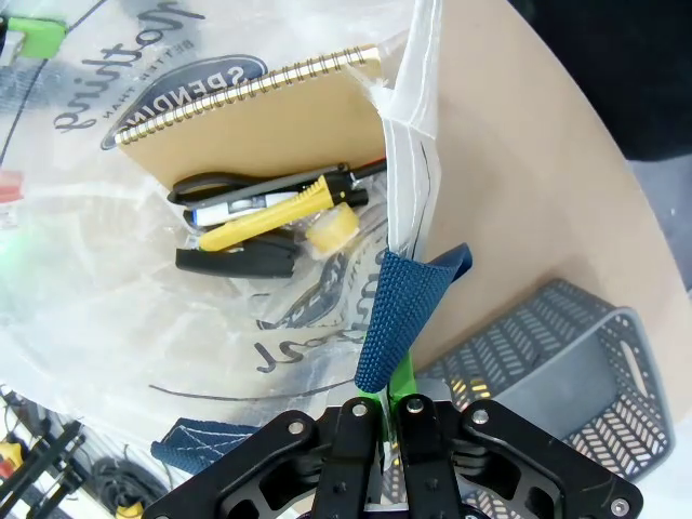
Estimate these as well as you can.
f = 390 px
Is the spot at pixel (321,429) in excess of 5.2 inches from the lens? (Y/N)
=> N
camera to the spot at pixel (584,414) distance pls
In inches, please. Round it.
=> 16
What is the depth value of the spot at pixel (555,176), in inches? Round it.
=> 14
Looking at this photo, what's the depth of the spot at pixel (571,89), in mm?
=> 334
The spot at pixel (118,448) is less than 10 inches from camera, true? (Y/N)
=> N
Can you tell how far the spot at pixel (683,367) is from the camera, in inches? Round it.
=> 15
